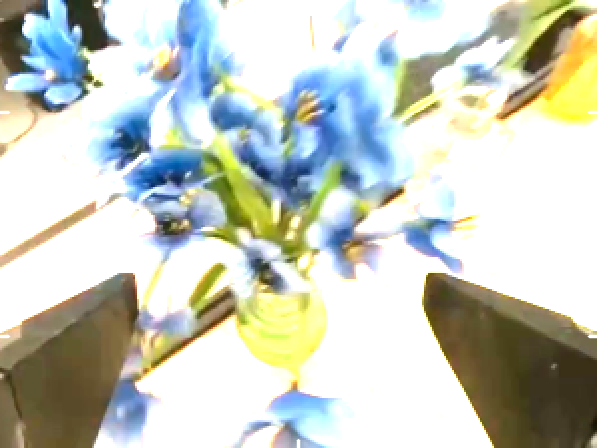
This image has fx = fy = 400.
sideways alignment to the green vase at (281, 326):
right by 0.6 in
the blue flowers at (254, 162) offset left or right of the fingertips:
left by 0.2 in
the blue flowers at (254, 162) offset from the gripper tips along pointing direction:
3.4 in
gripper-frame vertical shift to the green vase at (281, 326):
down by 4.3 in
